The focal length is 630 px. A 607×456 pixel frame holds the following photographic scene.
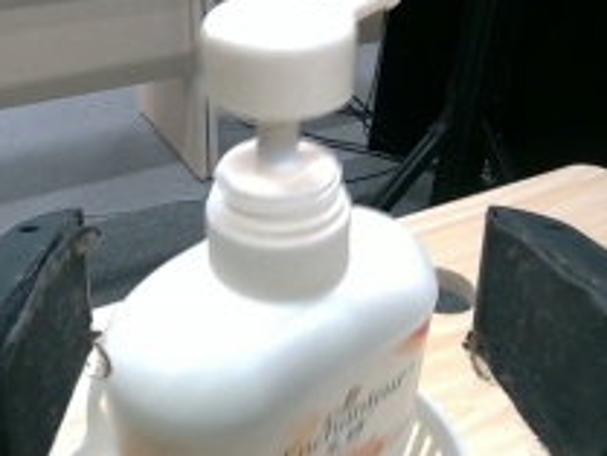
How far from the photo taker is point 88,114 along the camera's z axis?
213.5 centimetres

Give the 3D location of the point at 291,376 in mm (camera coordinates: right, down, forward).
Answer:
(-3, 34, 145)

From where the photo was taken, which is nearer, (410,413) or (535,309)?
(535,309)

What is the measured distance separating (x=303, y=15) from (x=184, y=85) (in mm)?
1667

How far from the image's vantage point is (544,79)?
1383 millimetres

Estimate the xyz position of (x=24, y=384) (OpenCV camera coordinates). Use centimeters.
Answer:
(-3.3, 1.9, 7.2)

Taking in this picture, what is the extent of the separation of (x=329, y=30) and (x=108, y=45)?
148.0cm

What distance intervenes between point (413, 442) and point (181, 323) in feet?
0.461

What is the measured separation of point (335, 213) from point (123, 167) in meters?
1.804

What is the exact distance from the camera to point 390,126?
1.554 m

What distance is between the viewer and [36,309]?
0.245 ft

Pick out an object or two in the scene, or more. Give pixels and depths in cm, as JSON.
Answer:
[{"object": "bottle", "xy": [274, 364], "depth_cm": 14.3}]

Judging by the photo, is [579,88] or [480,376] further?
[579,88]

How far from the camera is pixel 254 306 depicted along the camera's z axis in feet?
0.485

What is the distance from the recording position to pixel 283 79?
118mm

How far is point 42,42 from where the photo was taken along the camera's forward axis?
54.23 inches

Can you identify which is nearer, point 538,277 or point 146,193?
point 538,277

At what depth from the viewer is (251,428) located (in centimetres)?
14.3
